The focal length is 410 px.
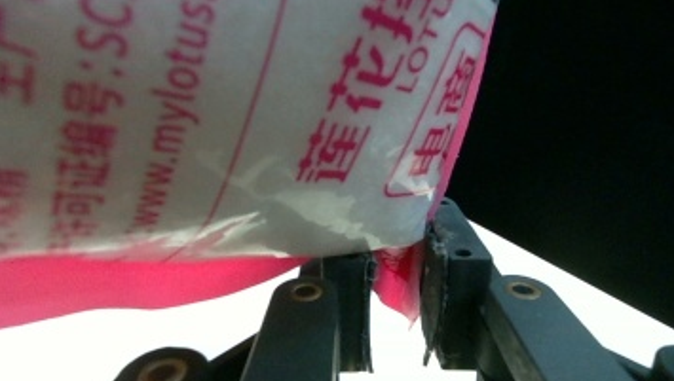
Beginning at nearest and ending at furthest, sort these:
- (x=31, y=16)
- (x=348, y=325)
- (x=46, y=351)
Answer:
(x=31, y=16) → (x=348, y=325) → (x=46, y=351)

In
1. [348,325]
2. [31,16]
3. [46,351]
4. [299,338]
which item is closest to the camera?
[31,16]

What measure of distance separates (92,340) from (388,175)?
142mm

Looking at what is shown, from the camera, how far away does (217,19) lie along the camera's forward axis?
44 mm

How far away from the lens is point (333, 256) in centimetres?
7.8

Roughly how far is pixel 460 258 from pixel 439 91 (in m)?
0.03

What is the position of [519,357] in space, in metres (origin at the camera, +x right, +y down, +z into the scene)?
(0.027, 0.025, 0.059)

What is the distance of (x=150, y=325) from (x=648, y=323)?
270mm

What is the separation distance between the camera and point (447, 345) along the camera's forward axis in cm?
7.9

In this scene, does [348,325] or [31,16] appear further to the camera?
[348,325]

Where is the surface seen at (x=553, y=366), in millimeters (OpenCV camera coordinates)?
(29, 24, 53)

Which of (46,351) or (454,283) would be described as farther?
(46,351)

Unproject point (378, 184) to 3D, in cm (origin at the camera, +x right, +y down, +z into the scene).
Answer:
(0.7, -0.1, 6.9)

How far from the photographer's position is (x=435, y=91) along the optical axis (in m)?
0.06

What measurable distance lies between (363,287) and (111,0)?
0.06 metres

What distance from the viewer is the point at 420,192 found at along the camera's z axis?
0.07 meters

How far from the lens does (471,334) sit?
0.258 feet

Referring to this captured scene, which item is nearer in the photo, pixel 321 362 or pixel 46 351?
pixel 321 362

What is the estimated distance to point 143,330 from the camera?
16.2 centimetres

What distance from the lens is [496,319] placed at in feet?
0.22

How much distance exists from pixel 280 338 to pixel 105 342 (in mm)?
125

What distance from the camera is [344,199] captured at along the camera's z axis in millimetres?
68
